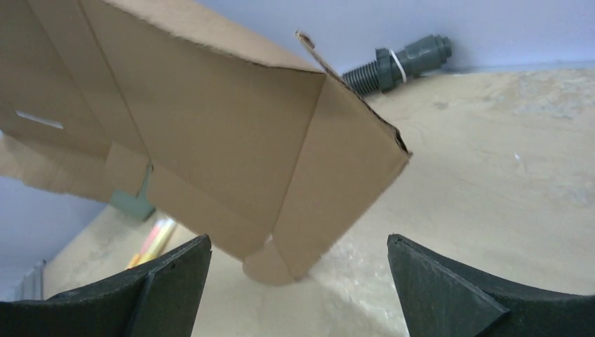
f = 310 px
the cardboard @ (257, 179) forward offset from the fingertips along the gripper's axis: 3.9 in
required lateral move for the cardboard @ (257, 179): left
